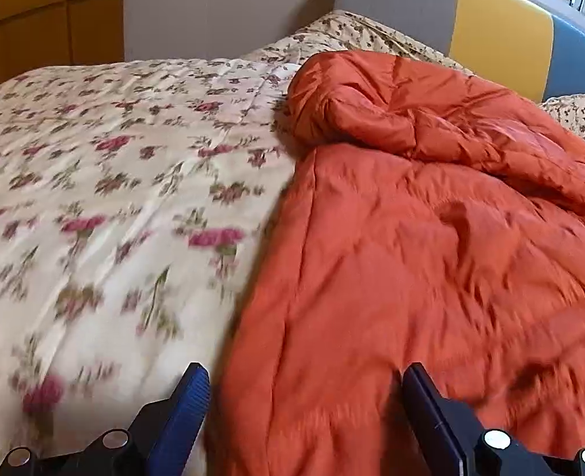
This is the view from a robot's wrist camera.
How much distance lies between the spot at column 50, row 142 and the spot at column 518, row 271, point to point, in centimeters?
approx 39.9cm
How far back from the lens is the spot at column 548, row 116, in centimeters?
About 30.6cm.
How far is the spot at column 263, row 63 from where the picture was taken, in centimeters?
Depth: 49.6cm.
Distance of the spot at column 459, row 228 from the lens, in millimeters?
177mm or so.
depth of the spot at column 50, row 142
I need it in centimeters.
Roughly 29.1cm from the viewpoint.
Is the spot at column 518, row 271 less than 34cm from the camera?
Yes
